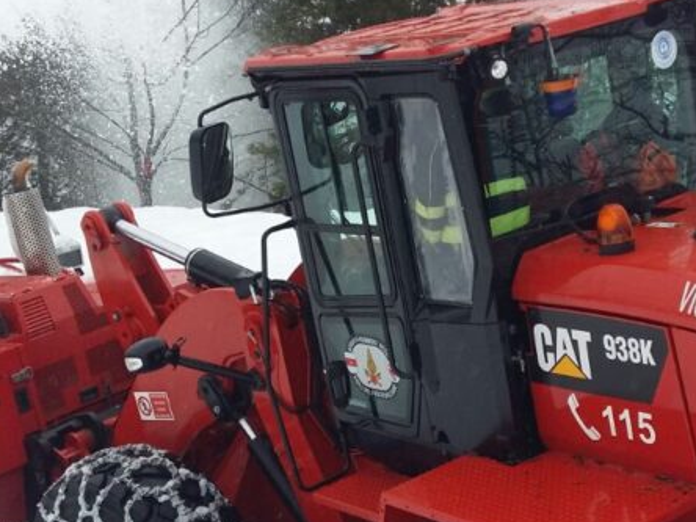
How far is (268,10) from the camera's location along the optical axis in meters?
22.3

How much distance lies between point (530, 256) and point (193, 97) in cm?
1928

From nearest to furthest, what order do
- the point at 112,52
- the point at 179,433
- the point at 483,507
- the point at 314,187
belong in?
the point at 483,507
the point at 314,187
the point at 179,433
the point at 112,52

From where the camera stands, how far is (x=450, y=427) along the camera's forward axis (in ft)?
17.0

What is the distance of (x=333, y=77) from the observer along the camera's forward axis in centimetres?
517

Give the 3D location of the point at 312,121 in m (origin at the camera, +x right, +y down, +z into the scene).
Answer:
(-0.13, -0.52, 5.36)

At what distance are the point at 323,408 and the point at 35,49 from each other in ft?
64.3

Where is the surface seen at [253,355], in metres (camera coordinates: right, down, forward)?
(-0.41, 0.41, 6.13)

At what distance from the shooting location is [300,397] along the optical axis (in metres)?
6.02

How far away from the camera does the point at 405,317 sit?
5211 mm

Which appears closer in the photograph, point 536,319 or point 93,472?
point 536,319

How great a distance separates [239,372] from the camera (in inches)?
246

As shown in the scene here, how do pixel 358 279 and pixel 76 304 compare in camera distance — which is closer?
pixel 358 279

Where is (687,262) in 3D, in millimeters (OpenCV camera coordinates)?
(1085, 5, 4466)

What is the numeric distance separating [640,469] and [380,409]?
1.27 metres

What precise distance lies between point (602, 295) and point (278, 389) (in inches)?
74.5

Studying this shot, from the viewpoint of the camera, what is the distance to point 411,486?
16.0 ft

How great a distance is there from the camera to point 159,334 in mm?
7004

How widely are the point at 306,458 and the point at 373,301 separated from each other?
1.00 m

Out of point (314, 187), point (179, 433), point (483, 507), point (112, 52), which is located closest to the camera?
point (483, 507)

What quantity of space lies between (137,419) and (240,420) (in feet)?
3.19

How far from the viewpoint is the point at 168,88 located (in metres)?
23.7

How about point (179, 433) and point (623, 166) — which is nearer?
point (623, 166)
